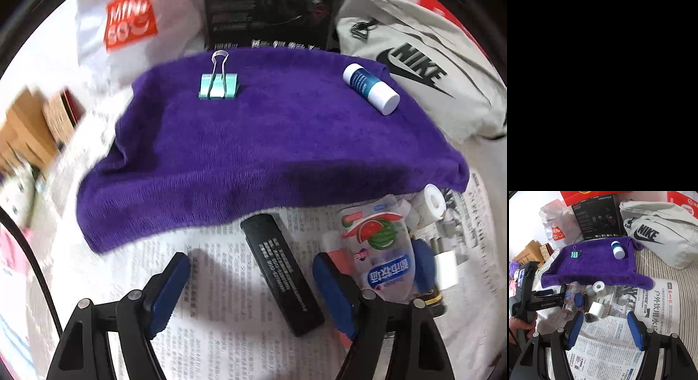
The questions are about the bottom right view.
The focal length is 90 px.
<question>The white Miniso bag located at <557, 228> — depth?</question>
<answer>roughly 33.3 cm</answer>
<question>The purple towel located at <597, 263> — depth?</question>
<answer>roughly 30.3 cm</answer>
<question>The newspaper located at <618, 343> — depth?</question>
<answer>roughly 14.6 cm</answer>
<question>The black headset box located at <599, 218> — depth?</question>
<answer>roughly 33.2 cm</answer>
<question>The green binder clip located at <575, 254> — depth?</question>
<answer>roughly 36.0 cm</answer>
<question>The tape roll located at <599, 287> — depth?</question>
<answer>roughly 22.2 cm</answer>
